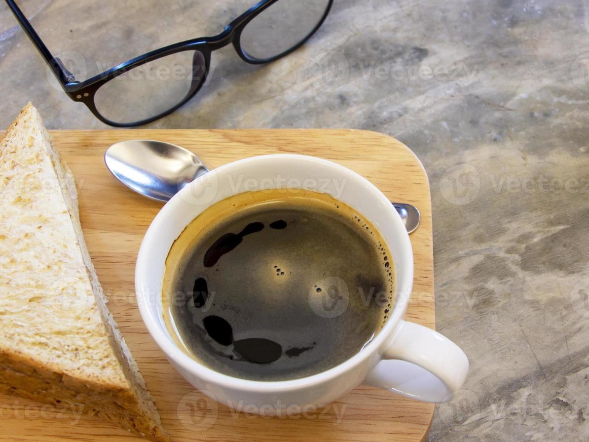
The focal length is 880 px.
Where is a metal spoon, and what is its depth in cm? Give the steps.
Position in the image: (178, 172)
Edges: (103, 157), (419, 218)
Size in the image = √((419 − 103)² + (218 − 157)²) = 322 px
Actual size ≈ 12.7 cm
Depth = focal length × actual size ÷ size in the image = 880 × 12.7 ÷ 322 = 34.7 cm
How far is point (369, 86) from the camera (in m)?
0.48
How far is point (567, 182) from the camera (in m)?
0.44
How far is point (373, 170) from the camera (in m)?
0.36
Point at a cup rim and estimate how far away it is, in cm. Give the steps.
Position in the image: (255, 384)
Edges: (138, 301), (412, 261)
Size in the image = √((412 − 138)² + (301 − 261)²) = 277 px
Actual size ≈ 8.5 cm
Depth = focal length × actual size ÷ size in the image = 880 × 8.5 ÷ 277 = 27.0 cm
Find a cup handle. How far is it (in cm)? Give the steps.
Position in the image: (421, 365)
Edges: (376, 364), (468, 369)
Size in the image = √((468 − 376)² + (369 − 364)²) = 92 px
Actual size ≈ 2.9 cm
Depth = focal length × actual size ÷ size in the image = 880 × 2.9 ÷ 92 = 27.7 cm
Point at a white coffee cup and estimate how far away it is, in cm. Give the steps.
Position in the image: (372, 365)
Edges: (164, 207), (459, 388)
Size in the image = √((459 − 164)² + (388 − 207)²) = 346 px
Actual size ≈ 11.2 cm
Depth = focal length × actual size ÷ size in the image = 880 × 11.2 ÷ 346 = 28.5 cm
